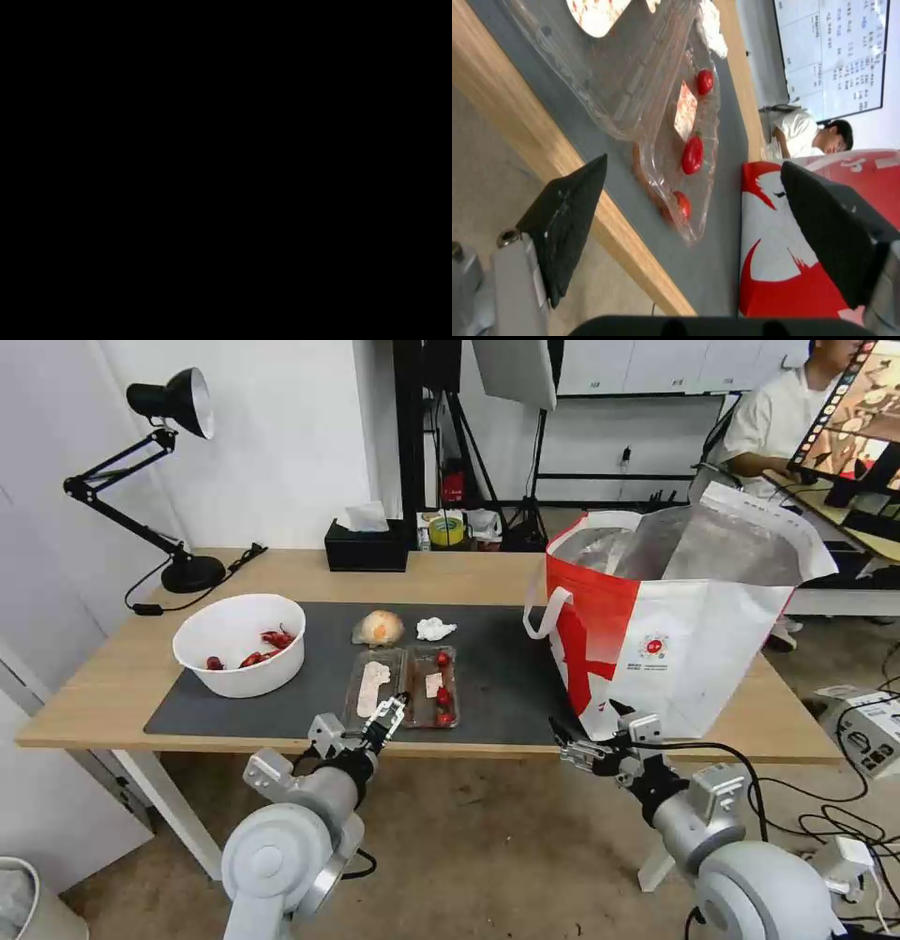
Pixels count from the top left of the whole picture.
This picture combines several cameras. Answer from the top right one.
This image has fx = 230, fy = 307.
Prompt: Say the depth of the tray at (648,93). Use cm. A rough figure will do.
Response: Looks like 20cm.

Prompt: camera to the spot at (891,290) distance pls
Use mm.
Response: About 70mm from the camera.

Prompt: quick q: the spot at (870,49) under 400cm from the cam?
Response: yes

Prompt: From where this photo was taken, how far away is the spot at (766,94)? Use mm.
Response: Its depth is about 3397mm.

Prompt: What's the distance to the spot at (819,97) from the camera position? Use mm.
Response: Close to 3050mm.

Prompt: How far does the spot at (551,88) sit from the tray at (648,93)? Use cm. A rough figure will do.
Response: Best guess: 9cm.

